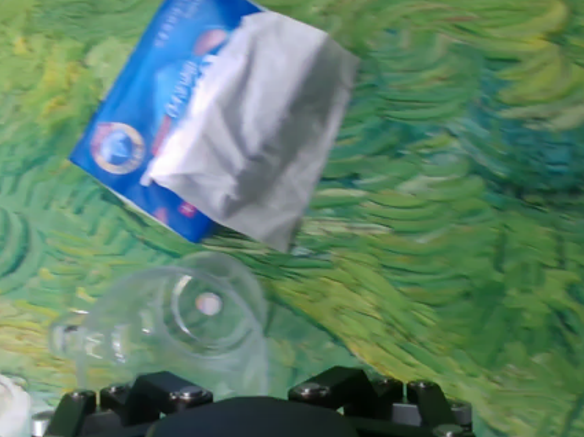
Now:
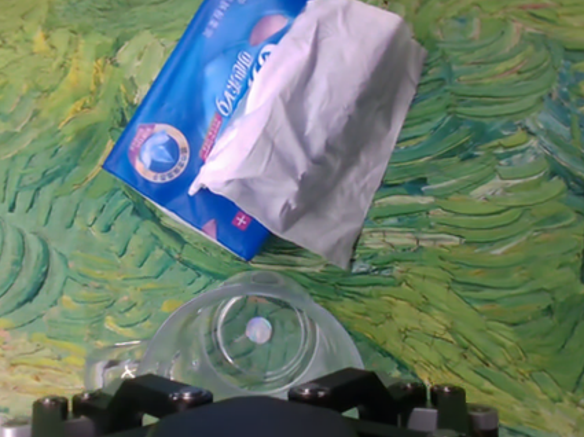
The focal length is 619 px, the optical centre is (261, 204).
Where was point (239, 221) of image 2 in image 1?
[186, 210]
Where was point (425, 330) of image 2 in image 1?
[356, 308]
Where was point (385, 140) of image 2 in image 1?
[322, 139]
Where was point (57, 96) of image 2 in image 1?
[35, 94]
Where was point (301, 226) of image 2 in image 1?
[243, 214]
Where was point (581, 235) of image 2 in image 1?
[498, 229]
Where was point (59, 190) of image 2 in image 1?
[38, 176]
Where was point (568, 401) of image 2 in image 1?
[483, 377]
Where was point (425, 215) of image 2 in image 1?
[357, 206]
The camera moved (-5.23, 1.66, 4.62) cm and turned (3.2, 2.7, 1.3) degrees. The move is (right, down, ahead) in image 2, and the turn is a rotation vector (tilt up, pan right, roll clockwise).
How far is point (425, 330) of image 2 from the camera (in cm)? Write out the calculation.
Match in image 1: (356, 308)
Lens distortion: small
With the camera's turn undone = (356, 308) rotated by (-3.2, -2.7, -1.3) degrees = (330, 341)
Disparity in x = 330 - 425 = -95 px
Pixels from centre = 330 - 261 = 69 px
Depth = (focal length · move right - pixels from centre · move ahead) / disparity = (619 · (-5.23) - 69 · 4.62) / (-95) = (-3237.37 - 318.78) / (-95) = -3556.15 / (-95) = 37.4 cm
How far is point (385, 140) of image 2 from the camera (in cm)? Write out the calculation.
Match in image 1: (322, 139)
Lens distortion: small
With the camera's turn undone = (322, 139) rotated by (-3.2, -2.7, -1.3) degrees = (291, 173)
Disparity in x = 291 - 385 = -94 px
Pixels from centre = 291 - 261 = 30 px
Depth = (focal length · move right - pixels from centre · move ahead) / disparity = (619 · (-5.23) - 30 · 4.62) / (-94) = (-3237.37 - 138.6) / (-94) = -3375.97 / (-94) = 35.9 cm
